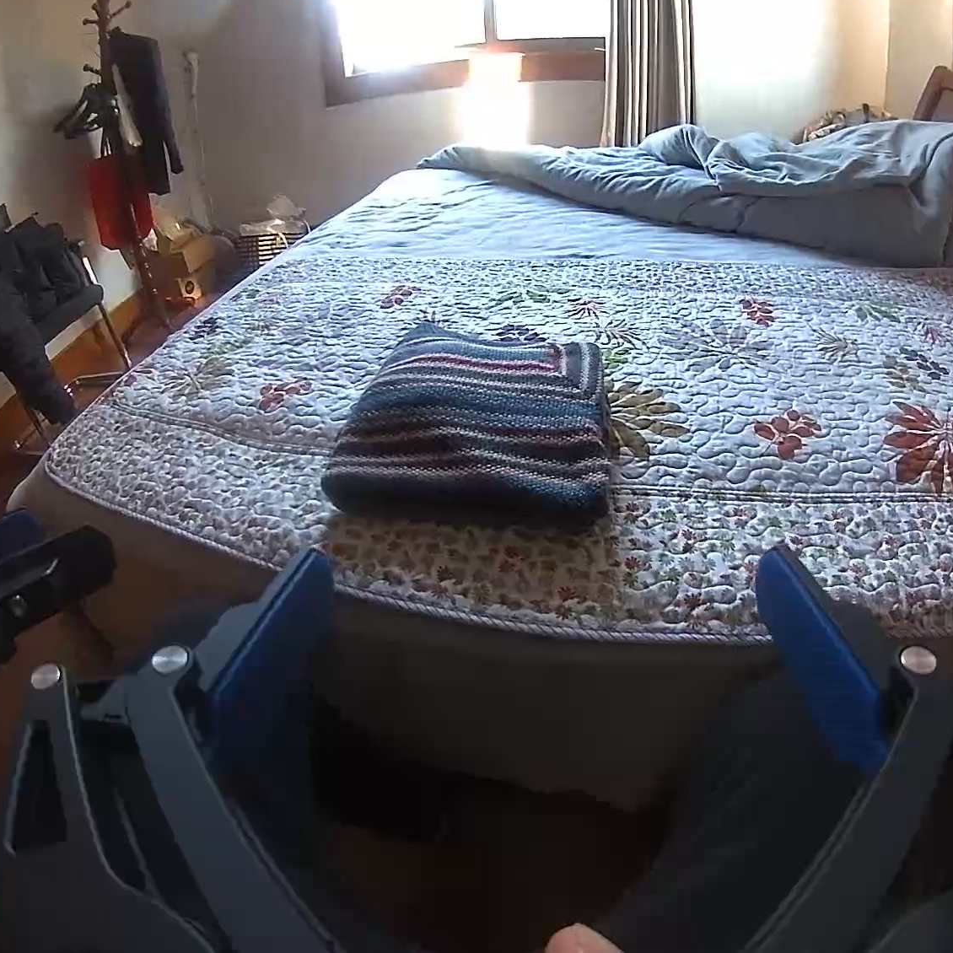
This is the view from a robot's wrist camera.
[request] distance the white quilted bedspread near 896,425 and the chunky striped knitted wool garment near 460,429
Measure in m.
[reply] 0.491m
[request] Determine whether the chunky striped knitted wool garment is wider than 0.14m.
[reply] yes
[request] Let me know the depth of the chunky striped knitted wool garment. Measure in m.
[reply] 0.476m
